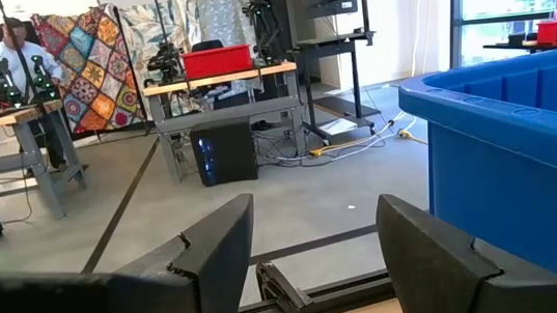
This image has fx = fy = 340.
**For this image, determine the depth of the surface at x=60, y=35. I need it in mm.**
4640 mm.

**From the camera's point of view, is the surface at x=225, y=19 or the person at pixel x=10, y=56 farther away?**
That's the surface at x=225, y=19.

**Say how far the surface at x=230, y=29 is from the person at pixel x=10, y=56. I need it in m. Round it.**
Around 2.79 m, point to point.

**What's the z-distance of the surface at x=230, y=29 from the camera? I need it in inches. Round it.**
Approximately 193 in.

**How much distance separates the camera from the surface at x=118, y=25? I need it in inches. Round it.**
I'd say 181 in.

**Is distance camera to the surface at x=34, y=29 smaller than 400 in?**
yes

